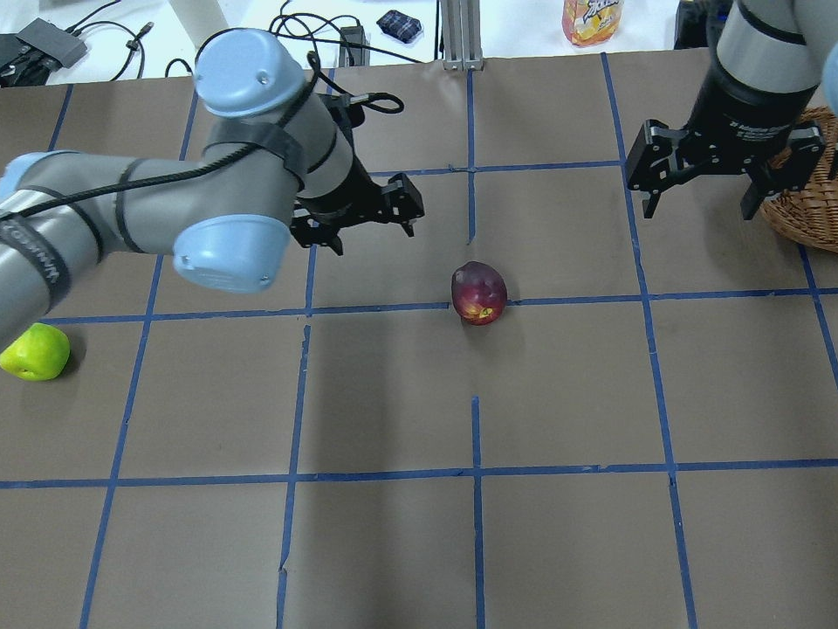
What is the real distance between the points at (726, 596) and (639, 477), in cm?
16.1
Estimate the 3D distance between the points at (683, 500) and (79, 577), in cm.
75.5
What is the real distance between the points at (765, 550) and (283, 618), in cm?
58.2
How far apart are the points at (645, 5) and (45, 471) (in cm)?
130.5
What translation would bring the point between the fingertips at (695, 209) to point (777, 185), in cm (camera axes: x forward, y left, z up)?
-4.7, -5.4, 1.3
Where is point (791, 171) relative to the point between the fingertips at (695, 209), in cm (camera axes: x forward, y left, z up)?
-5.2, -6.3, 2.4
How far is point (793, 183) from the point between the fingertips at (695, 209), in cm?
8.6
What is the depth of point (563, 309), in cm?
87.0
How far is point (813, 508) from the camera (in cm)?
74.8
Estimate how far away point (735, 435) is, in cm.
78.7
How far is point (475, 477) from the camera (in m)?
0.779
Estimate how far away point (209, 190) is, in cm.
44.4
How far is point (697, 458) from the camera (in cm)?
77.7
